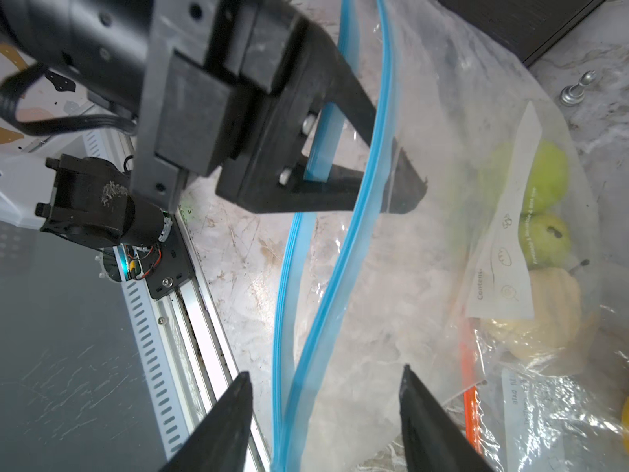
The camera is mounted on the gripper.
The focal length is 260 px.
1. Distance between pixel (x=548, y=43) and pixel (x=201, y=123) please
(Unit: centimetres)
42.3
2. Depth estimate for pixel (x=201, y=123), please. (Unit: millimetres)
81
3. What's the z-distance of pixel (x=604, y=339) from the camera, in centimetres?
26.3
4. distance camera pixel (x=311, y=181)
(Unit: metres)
0.117
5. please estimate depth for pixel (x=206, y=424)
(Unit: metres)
0.071
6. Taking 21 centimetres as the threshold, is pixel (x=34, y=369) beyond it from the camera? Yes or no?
Yes
